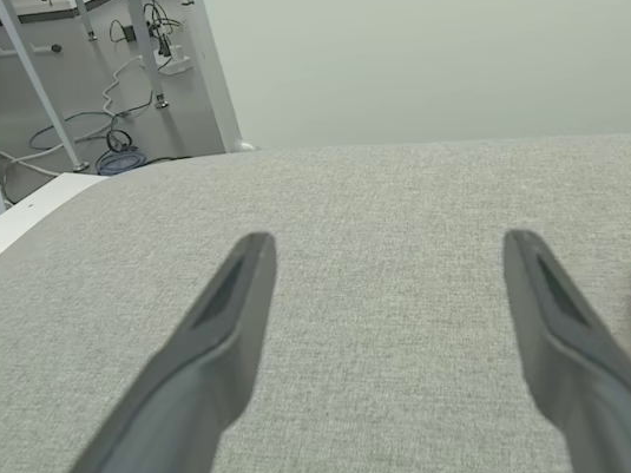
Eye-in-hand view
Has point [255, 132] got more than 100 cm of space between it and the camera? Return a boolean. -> False
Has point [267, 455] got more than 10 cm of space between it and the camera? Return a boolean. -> True
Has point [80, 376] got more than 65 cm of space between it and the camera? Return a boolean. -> False
